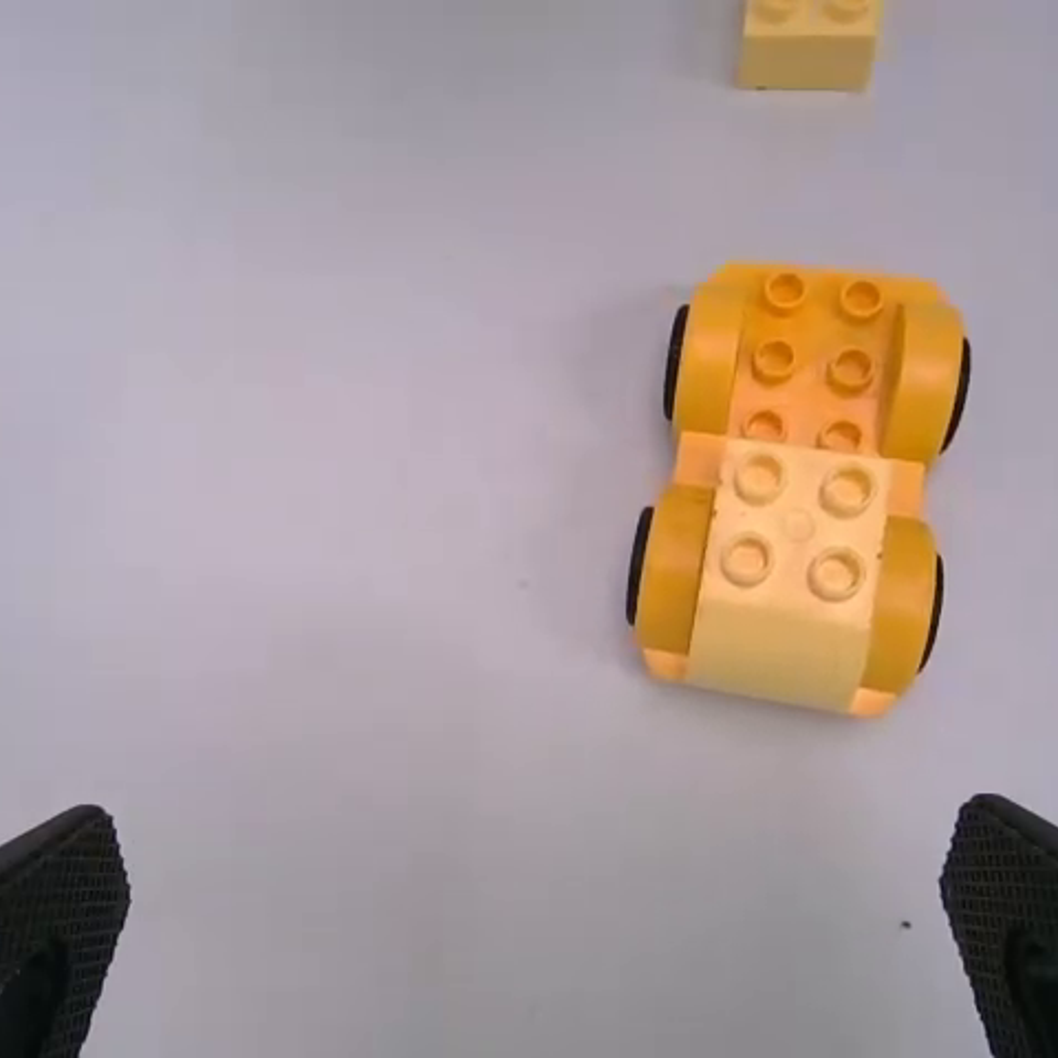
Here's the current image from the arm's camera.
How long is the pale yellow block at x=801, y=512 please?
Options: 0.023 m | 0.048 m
0.048 m
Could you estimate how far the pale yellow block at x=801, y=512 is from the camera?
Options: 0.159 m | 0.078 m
0.159 m
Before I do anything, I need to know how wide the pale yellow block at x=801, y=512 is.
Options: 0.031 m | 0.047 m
0.031 m
